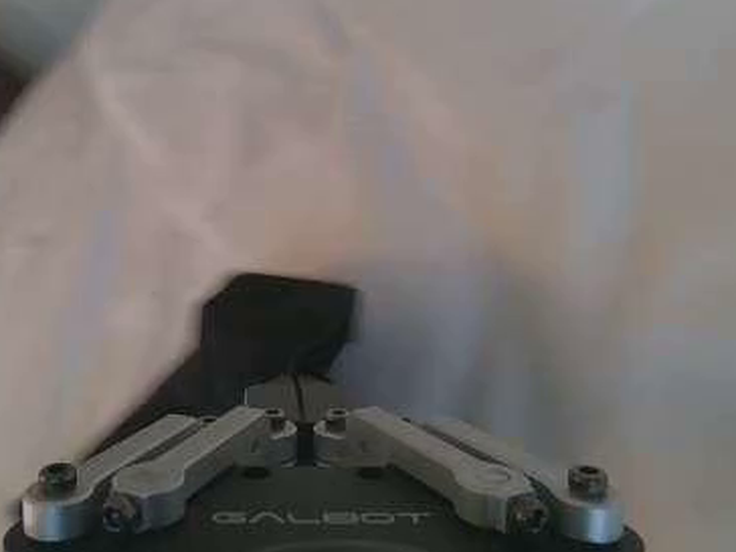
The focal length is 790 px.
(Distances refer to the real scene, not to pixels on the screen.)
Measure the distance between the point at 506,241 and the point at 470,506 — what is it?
0.171 m

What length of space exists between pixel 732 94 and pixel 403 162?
133mm

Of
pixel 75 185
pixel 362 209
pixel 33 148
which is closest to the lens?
pixel 362 209

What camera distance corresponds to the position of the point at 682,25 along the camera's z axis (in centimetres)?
28.3

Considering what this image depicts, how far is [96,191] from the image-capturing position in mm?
683

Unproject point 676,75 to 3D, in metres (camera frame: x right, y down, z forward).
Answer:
(0.101, -0.067, 0.273)

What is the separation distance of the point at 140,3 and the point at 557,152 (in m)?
0.824

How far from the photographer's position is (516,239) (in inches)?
11.16

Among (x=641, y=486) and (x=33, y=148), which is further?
(x=33, y=148)

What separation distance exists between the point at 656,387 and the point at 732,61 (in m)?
0.110

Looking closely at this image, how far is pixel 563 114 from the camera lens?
29.9 cm

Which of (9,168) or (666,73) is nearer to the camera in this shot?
(666,73)

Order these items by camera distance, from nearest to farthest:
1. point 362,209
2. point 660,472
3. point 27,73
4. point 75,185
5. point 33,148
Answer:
point 660,472 → point 362,209 → point 75,185 → point 33,148 → point 27,73

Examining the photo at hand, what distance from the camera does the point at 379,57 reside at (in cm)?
40.6

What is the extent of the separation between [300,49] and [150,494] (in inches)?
18.25

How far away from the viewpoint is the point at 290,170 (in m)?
0.418

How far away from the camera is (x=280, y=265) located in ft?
1.257

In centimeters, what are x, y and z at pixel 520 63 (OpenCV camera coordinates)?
(6.2, -8.8, 33.3)

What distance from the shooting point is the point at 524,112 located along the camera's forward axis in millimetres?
314

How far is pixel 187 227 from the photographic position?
507 millimetres

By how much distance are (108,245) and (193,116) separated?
0.120 m

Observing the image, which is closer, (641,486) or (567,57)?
(641,486)

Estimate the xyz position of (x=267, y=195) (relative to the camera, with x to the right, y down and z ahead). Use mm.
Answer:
(-55, -44, 427)
